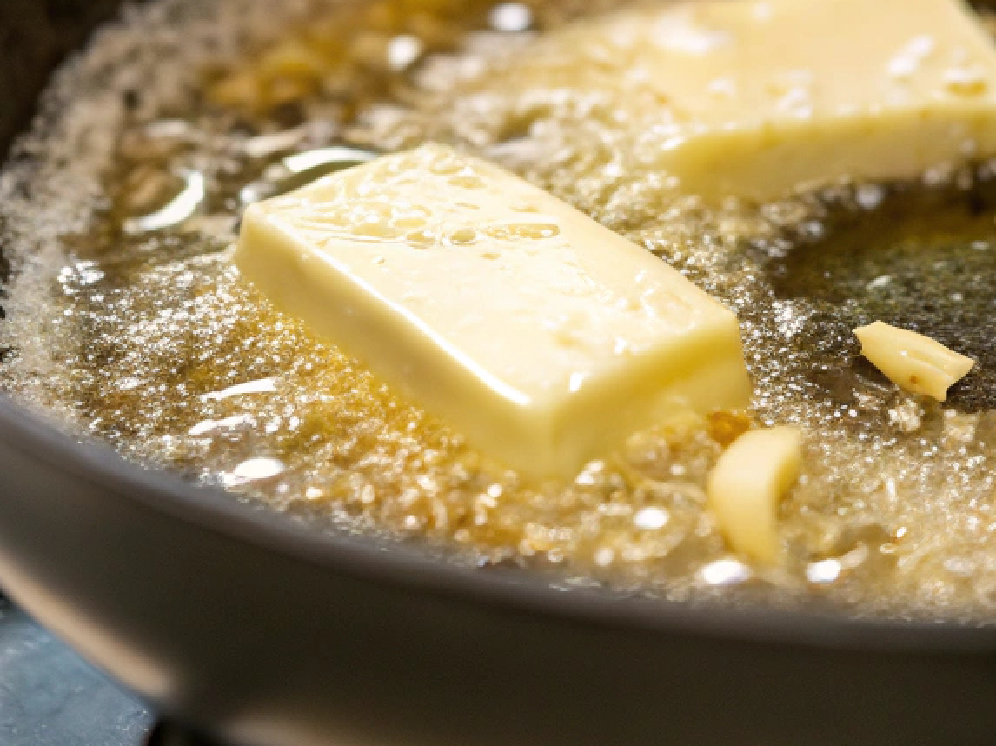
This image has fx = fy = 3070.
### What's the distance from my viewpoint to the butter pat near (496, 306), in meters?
0.327 meters

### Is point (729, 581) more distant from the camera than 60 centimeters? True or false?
False

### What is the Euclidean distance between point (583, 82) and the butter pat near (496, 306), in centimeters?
5.3 centimeters

